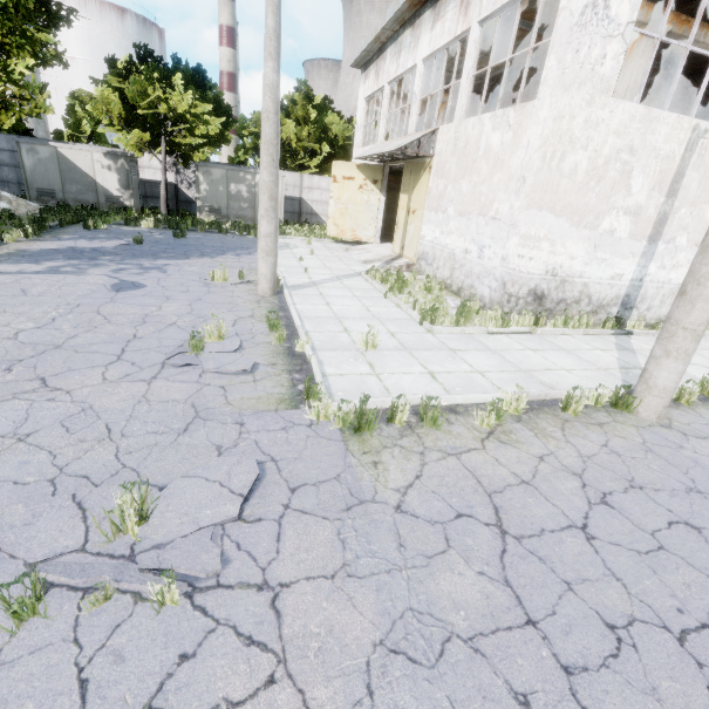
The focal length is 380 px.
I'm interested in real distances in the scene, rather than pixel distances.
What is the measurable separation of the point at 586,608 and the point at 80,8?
12165 cm

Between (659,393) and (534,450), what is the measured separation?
102 inches

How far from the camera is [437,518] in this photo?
142 inches

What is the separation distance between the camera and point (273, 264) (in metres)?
9.74

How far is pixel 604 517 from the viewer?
3856 mm

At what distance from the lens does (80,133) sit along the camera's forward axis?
3040 centimetres

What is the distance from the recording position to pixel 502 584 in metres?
3.05

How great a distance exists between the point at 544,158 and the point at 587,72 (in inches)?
67.8

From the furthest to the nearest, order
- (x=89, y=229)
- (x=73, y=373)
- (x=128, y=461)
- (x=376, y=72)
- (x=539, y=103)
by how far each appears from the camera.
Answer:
1. (x=376, y=72)
2. (x=89, y=229)
3. (x=539, y=103)
4. (x=73, y=373)
5. (x=128, y=461)

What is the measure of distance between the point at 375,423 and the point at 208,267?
32.0 ft

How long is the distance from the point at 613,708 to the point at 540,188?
9499 mm

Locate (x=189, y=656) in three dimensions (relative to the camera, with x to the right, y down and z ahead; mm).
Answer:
(-1026, 1875, 2368)

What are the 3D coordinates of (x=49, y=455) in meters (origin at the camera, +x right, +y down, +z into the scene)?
(-3.06, 1.01, 3.81)

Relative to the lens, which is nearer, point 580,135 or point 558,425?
point 558,425

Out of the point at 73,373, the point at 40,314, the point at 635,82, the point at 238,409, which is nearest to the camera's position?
the point at 238,409

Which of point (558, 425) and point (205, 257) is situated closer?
point (558, 425)

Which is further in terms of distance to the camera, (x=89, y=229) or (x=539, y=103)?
(x=89, y=229)

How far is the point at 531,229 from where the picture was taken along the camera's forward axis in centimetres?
925

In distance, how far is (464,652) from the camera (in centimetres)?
256

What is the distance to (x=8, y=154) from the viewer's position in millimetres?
23294

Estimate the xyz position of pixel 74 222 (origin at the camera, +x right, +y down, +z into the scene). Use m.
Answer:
(-12.82, -6.09, 17.18)

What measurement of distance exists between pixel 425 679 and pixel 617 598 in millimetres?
1794

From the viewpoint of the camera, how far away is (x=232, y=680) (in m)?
2.28
